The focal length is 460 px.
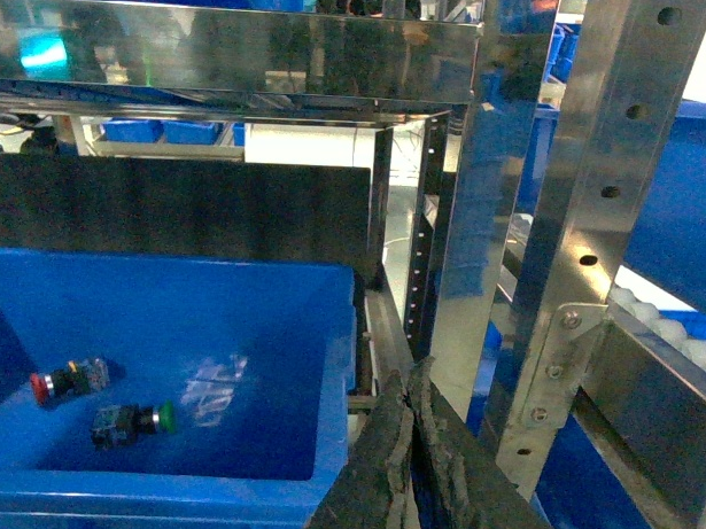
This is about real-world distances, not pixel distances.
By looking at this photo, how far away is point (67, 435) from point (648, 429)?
551mm

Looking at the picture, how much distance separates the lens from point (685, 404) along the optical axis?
252mm

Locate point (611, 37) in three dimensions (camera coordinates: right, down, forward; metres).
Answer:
(0.141, -0.125, 0.250)

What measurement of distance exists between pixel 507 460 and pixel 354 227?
0.293 meters

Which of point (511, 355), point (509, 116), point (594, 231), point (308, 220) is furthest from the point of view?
point (308, 220)

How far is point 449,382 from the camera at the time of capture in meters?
0.319

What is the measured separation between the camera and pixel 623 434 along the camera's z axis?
304 millimetres

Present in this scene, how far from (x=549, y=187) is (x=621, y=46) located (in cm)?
9.2

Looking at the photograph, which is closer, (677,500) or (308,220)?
(677,500)

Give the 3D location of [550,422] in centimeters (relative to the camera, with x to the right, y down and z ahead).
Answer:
(16.5, 13.3, 37.5)

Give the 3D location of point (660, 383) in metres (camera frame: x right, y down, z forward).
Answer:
(0.187, 0.073, 0.271)

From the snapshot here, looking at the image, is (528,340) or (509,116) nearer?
(509,116)

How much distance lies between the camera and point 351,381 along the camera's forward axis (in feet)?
1.114

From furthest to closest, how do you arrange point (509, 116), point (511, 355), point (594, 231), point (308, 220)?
point (308, 220) > point (511, 355) > point (594, 231) > point (509, 116)

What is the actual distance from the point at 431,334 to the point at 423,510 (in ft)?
0.765

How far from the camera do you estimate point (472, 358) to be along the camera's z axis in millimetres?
312

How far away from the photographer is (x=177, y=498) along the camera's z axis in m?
0.227

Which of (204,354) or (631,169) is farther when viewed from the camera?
(204,354)

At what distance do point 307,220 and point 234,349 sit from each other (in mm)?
188

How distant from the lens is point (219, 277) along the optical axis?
0.542 m

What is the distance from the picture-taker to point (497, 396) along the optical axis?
1.304 feet

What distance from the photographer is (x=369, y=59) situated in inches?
8.62

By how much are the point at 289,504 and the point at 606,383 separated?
0.784 ft
